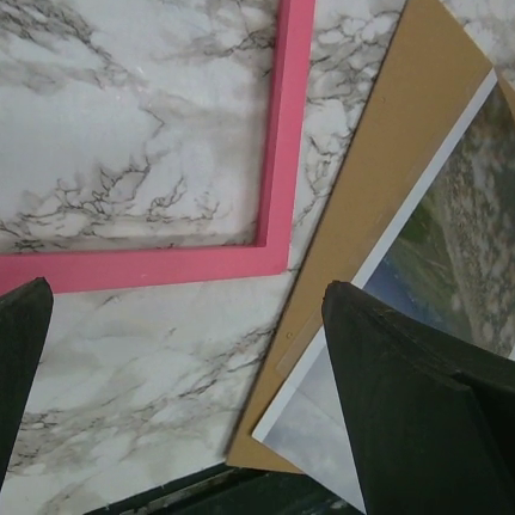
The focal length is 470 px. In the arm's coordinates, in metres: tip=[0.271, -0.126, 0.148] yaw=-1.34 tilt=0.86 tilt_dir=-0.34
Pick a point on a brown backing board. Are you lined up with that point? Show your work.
Brown backing board: at (435, 67)
Where the gripper would land if it went straight down: (68, 229)
Error right in the image ~ 0.310 m
Error up in the image ~ 0.112 m
Image right, in the arm's axes = (cos(yaw), sin(yaw)) = (cos(-1.34), sin(-1.34)) = (0.229, -0.973)
Image up, in the arm's axes = (-sin(yaw), cos(yaw)) = (0.973, 0.229)
Move = error right * image right + error up * image up = 0.310 * (0.229, -0.973) + 0.112 * (0.973, 0.229) = (0.180, -0.276) m
Target = tip + move = (0.271, -0.126) + (0.180, -0.276) = (0.451, -0.402) m
Distance to move = sqrt(0.180**2 + (-0.276)**2) = 0.330 m
Lined up (within 0.02 m)? 0.330 >= 0.02, so no
